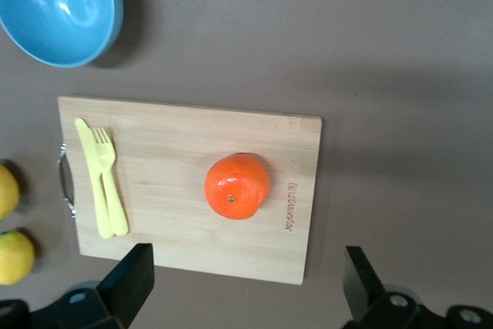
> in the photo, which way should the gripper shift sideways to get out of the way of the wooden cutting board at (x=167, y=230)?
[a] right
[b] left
a
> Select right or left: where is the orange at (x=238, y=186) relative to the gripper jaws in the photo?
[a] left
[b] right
a
